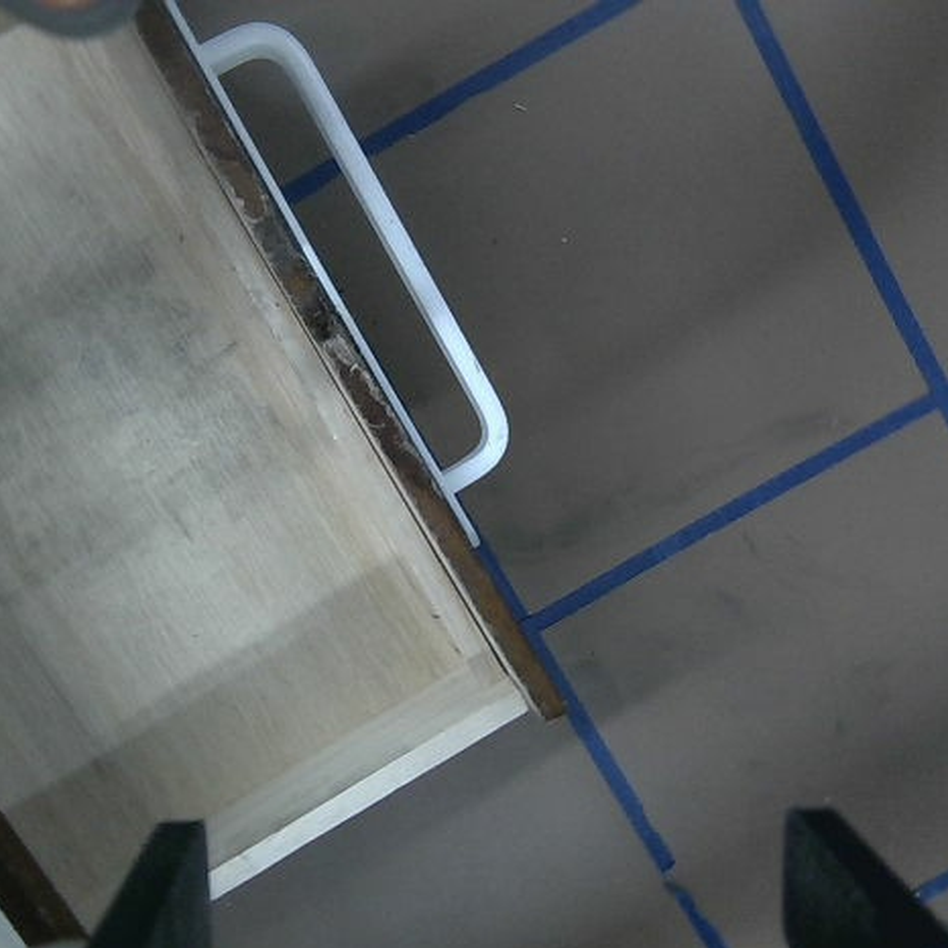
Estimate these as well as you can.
How far are the pincers' tips from the white bar handle? Answer in a sentence.
=> The Euclidean distance from the gripper fingertips to the white bar handle is 0.257 m.
